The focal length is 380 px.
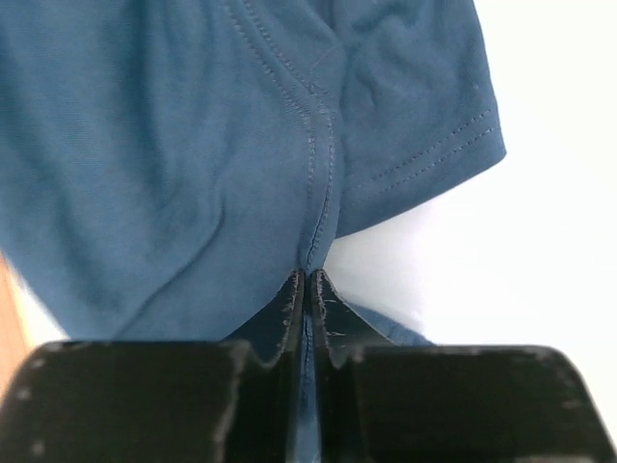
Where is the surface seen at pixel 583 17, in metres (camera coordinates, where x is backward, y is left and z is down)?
(-0.119, -0.087, -0.069)

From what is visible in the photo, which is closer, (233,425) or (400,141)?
(233,425)

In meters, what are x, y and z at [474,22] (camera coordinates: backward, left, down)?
(-0.125, -0.055, -0.071)

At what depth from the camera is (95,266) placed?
0.146 meters

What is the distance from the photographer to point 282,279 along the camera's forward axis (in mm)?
164

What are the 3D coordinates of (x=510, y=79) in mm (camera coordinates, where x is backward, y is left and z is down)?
(-131, -70, -54)

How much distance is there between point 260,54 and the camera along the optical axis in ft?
0.482

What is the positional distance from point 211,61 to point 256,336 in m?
0.116

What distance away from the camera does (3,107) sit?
0.133 metres

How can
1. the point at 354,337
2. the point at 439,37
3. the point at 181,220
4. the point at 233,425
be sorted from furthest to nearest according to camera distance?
1. the point at 181,220
2. the point at 439,37
3. the point at 354,337
4. the point at 233,425

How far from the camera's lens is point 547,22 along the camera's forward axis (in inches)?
4.83

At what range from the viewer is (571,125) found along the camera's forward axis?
0.129 m

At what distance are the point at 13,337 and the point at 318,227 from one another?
0.256 metres

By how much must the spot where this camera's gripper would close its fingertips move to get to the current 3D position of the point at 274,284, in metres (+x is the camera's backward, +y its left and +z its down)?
(-0.015, 0.015, 0.004)

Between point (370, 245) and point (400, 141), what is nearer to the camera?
point (400, 141)

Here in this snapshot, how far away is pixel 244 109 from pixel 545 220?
4.91 inches

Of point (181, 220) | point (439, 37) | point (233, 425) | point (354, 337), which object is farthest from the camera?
point (181, 220)

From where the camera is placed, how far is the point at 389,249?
0.540 feet

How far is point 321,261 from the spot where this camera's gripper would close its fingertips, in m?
0.014

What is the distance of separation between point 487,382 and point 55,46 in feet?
0.554

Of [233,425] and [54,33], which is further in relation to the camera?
[54,33]

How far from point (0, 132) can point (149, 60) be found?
5.9cm

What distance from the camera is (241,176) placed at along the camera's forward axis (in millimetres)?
156

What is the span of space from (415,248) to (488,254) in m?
0.028

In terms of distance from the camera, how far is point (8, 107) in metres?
0.133

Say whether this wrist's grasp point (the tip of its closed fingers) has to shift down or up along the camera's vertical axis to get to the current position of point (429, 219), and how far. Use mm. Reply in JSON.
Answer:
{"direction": "up", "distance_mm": 24}

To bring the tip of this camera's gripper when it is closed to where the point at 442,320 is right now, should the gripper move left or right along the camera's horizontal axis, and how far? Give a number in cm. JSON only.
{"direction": "right", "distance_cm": 6.0}
